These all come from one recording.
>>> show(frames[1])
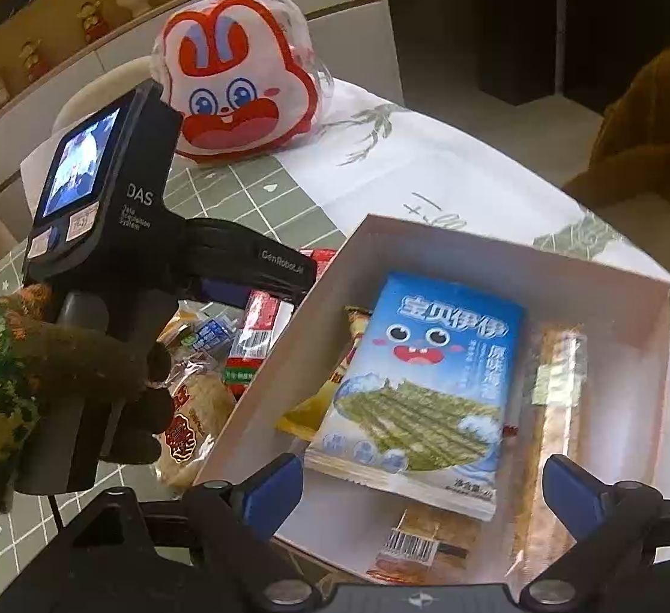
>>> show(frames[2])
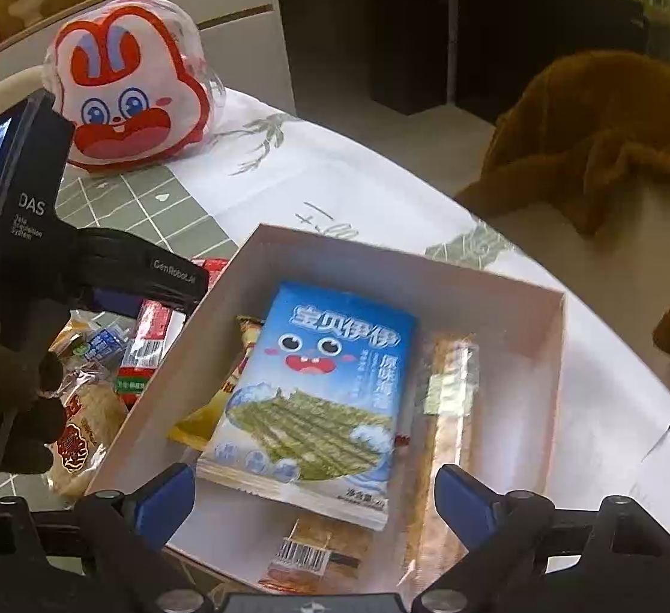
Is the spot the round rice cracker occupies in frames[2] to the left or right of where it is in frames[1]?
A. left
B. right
A
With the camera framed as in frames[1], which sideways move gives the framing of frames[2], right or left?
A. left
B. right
B
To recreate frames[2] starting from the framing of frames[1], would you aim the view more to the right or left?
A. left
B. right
B
